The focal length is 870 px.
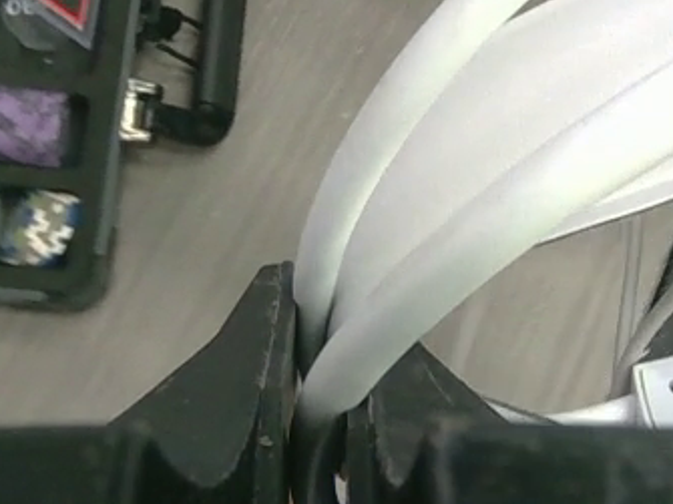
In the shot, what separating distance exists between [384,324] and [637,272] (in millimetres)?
472

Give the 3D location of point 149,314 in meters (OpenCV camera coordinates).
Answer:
(-0.103, 0.034, 0.483)

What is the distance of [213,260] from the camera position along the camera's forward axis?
1.622 feet

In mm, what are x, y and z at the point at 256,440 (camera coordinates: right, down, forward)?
(-7, 16, 77)

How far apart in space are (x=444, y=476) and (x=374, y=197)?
81 mm

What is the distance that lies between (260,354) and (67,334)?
398mm

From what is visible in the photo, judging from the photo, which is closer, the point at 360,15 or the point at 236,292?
the point at 236,292

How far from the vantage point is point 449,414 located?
0.086 m

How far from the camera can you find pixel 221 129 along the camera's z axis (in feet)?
1.622

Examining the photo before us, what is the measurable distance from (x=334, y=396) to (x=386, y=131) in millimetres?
34

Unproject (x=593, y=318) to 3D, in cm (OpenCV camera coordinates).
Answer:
(15.2, 3.9, 52.0)

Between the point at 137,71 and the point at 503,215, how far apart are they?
45.0 centimetres

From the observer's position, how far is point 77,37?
18.23 inches

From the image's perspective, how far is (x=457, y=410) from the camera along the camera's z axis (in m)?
0.086

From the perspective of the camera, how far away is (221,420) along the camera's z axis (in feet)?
0.272

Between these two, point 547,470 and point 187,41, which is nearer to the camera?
point 547,470

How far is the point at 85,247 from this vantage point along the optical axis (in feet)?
1.424

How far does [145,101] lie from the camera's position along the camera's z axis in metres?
0.461

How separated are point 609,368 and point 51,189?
33.0 centimetres

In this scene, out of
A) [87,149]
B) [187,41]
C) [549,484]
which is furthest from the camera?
[187,41]

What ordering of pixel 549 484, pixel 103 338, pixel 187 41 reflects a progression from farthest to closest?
pixel 187 41 → pixel 103 338 → pixel 549 484

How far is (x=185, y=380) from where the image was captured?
0.095 metres

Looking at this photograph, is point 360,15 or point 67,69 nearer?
point 67,69
